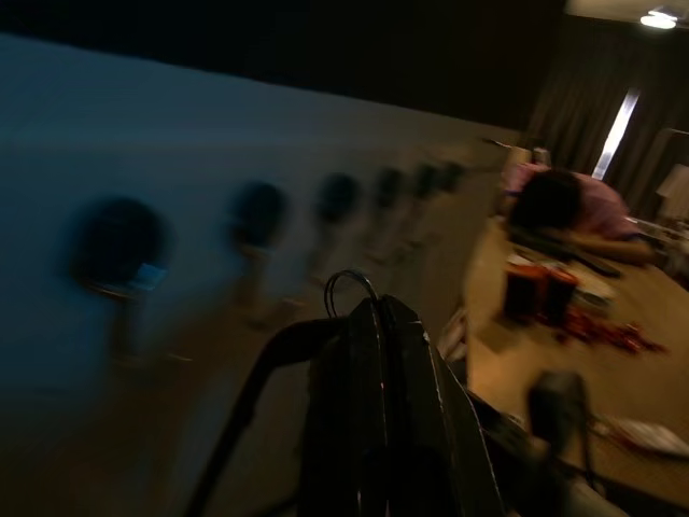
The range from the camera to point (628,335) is 0.71 m.
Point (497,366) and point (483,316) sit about 0.14 m from each other.
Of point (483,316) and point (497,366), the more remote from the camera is point (483,316).
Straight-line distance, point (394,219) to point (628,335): 0.67 m.
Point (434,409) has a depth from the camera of 0.07 m.
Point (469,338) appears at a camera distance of 0.65 m.
